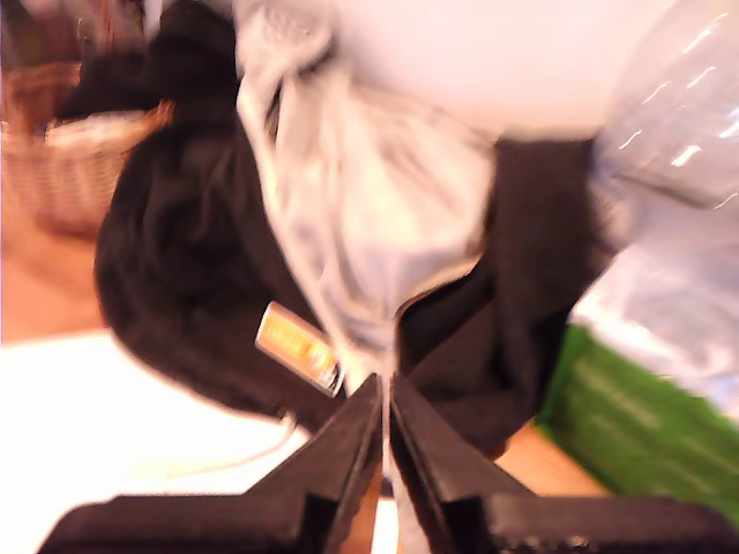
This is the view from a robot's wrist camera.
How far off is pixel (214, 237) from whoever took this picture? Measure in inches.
19.2 in

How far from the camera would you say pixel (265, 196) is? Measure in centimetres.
46.7 cm

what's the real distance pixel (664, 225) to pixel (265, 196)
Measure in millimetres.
315 mm

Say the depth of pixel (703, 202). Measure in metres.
0.336 m

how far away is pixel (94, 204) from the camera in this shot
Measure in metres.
0.563 m

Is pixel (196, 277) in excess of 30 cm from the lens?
Yep

